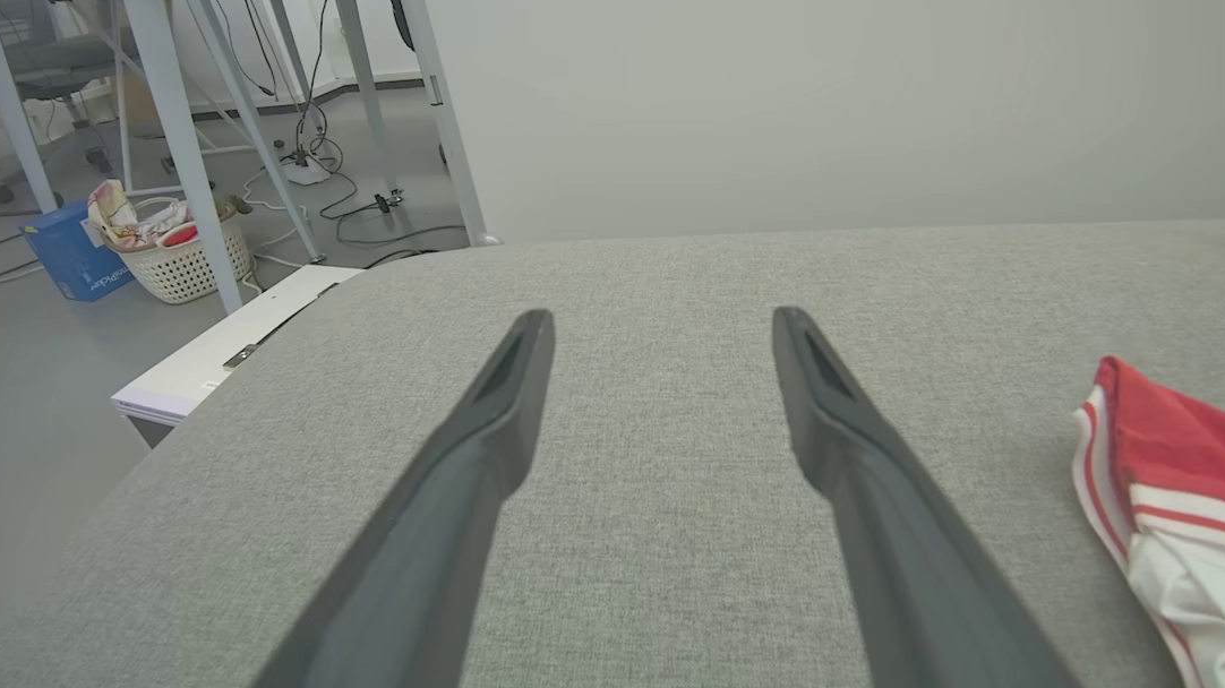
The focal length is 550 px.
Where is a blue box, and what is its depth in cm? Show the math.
Location: (90, 272)
Edges: (51, 213), (102, 294)
Size in pixels = √((102 - 51)² + (294 - 213)²) = 96 px
Real size ≈ 21.5 cm
Depth = focal length × real size / size in pixels = 550 × 21.5 / 96 = 123.2 cm
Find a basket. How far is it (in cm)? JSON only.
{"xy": [170, 269], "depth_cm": 120.5}
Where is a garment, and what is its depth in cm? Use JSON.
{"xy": [1222, 498], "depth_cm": 17.9}
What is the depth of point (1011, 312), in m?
0.312
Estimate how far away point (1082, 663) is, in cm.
16.8
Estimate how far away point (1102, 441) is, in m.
0.201
